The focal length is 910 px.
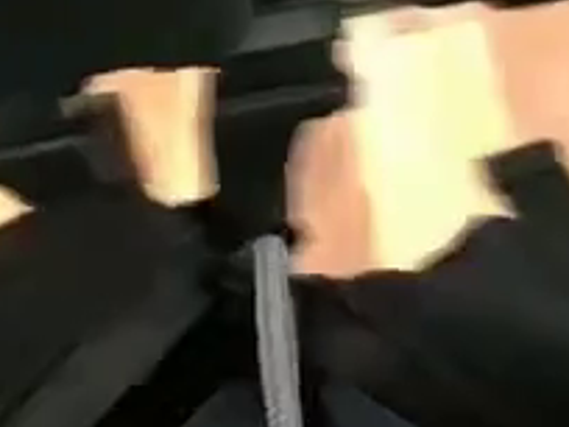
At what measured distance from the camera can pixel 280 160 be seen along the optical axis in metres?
0.176

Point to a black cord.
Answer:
[277,403]

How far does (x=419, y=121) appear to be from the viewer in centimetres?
36.9

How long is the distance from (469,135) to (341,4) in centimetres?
19.3

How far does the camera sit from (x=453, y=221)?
33.3 centimetres

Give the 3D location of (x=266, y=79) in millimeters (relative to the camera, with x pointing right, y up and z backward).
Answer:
(-4, 25, -171)

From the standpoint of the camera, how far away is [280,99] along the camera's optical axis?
16.9cm

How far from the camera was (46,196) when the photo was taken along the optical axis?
0.170 metres

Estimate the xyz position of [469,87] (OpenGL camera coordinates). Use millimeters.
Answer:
(73, 50, -375)

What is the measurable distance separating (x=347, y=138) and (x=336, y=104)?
20.5cm

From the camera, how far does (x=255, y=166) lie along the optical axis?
176 mm

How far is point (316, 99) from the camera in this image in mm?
168

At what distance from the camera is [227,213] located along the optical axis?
0.181 m
